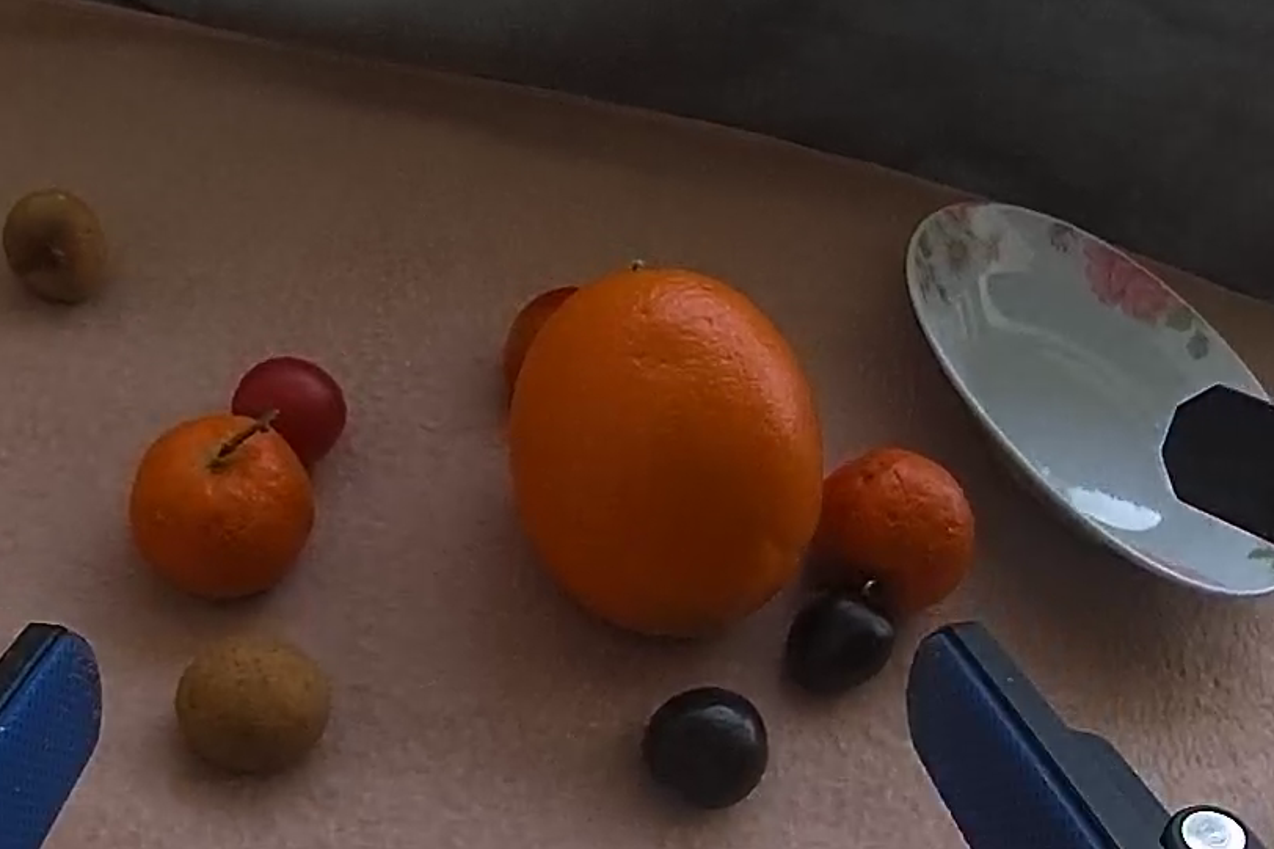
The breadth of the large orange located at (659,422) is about 6.2 cm.
